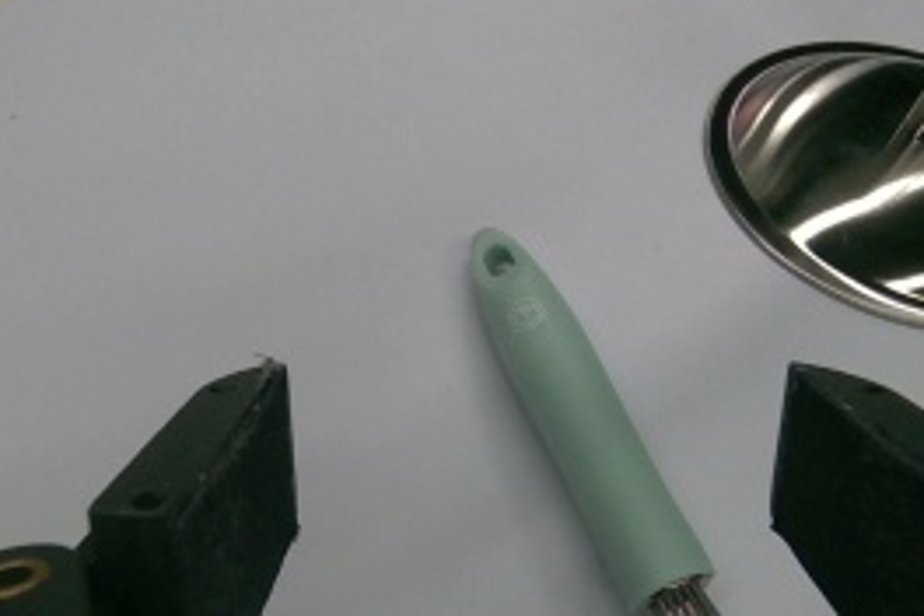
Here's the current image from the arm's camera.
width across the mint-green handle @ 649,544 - 0.022 m
